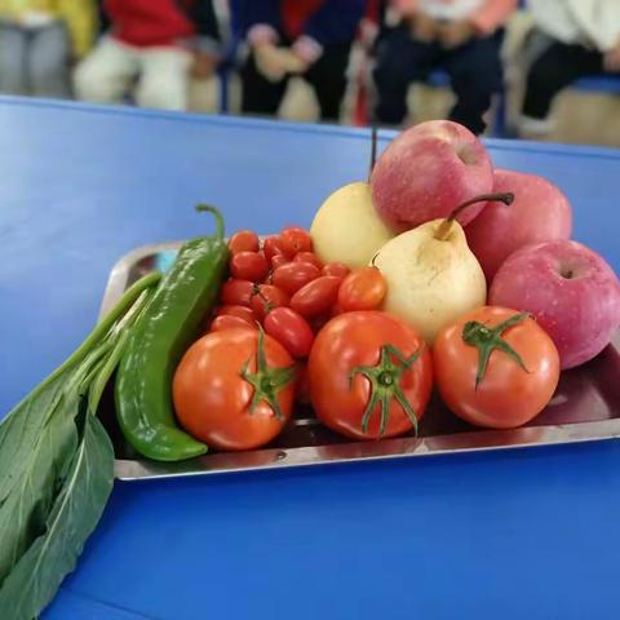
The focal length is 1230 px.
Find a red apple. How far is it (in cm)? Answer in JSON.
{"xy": [430, 175], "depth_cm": 79.5}
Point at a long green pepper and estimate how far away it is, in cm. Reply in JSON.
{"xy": [167, 348], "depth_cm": 76.6}
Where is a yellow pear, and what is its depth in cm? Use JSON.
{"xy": [433, 274], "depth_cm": 77.3}
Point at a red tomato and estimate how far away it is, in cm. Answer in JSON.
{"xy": [503, 370], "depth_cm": 73.0}
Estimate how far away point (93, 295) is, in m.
0.95
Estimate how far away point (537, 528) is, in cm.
72.2
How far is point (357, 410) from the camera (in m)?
0.72
